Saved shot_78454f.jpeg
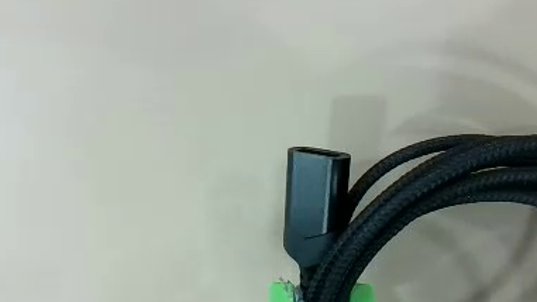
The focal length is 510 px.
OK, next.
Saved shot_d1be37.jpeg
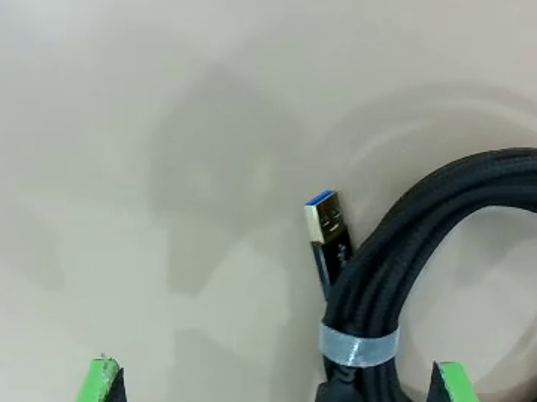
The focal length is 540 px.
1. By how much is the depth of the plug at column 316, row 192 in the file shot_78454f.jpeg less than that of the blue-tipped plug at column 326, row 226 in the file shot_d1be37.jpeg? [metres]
0.028 metres
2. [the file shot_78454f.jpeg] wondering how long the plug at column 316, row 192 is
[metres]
0.034 metres
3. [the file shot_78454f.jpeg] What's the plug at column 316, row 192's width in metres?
0.016 metres
